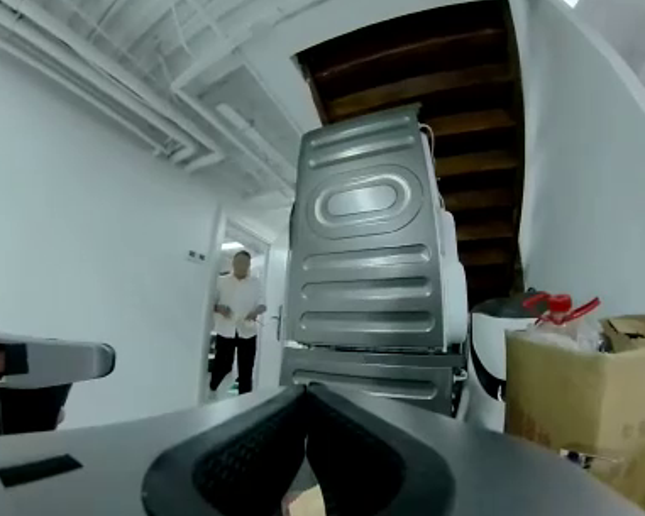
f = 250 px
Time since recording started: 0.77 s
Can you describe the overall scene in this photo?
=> A low camera looks past dark gripper fingers into a white-walled room with exposed white pipes overhead. Tall grey metal panels with pressed ridges stand in the middle, beneath the underside of a dark wooden staircase. Someone in a white top and dark trousers is in a doorway, and an open box sits on the opposite side.
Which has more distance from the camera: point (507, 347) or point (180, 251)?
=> Point (180, 251)
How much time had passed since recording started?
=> 0.77 s had passed since recording started.
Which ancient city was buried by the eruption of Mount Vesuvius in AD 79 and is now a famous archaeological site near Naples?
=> Pompeii
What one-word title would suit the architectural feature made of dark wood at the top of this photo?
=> Stairs
